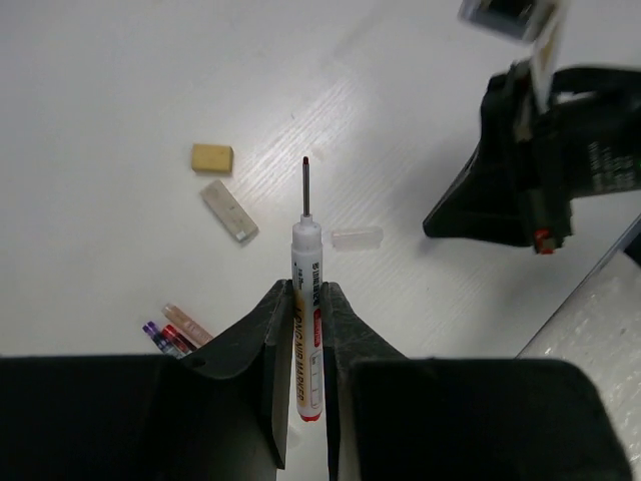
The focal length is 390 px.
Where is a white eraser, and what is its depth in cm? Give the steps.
Position in the image: (228, 210)
Edge pixels: (207, 185), (251, 239)
Size in pixels = sqrt((251 - 207)^2 + (239 - 185)^2) = 70 px
Physical size ≈ 5.8 cm
Distance = focal length * physical size / size in pixels = 390 * 5.8 / 70 = 32.3 cm
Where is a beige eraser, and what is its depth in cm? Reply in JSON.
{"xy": [212, 156], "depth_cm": 33.3}
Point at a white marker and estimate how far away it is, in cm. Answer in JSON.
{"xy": [305, 291], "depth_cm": 13.9}
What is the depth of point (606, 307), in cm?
33.8
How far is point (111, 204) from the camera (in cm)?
33.7
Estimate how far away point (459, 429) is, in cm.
3.0
